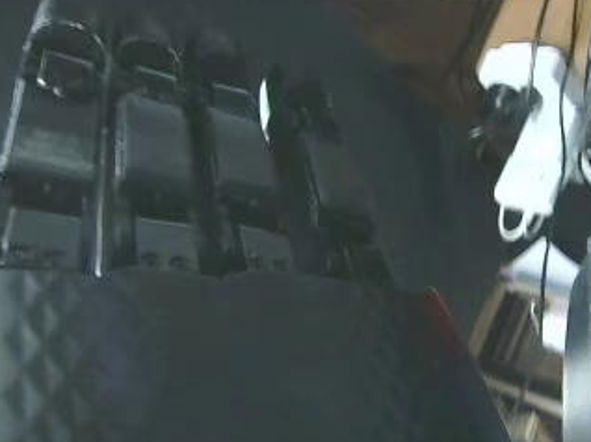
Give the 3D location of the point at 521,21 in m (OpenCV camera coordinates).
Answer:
(0.266, -0.237, 0.718)

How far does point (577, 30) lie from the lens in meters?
0.648

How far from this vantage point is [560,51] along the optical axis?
65.7 cm

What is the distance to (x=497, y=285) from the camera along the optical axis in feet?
3.100

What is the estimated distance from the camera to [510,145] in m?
0.717

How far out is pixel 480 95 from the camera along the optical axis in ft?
2.443

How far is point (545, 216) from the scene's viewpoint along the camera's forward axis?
2.656 feet

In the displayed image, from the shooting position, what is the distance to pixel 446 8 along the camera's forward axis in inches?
32.77

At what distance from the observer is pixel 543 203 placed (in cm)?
77.4

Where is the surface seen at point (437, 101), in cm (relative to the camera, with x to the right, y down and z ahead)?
(19.9, -16.7, 85.9)

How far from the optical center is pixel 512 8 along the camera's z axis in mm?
739
